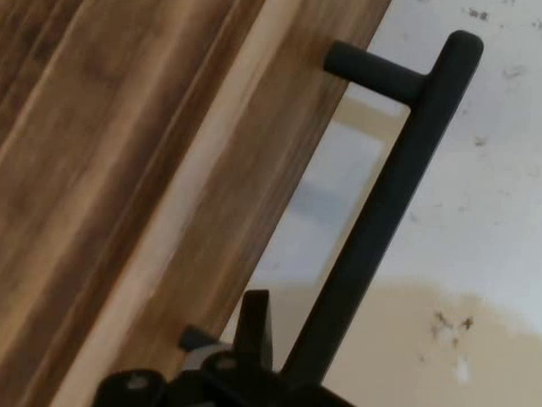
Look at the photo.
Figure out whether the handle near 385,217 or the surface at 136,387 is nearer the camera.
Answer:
surface at 136,387
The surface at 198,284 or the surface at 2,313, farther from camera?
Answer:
surface at 198,284
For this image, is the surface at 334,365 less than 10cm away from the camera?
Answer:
No.
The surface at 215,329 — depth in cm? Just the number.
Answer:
30.9
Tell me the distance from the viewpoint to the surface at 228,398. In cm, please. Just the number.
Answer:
11.8
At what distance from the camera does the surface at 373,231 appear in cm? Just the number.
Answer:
25.5
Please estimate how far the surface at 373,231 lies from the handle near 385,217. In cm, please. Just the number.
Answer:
0.7
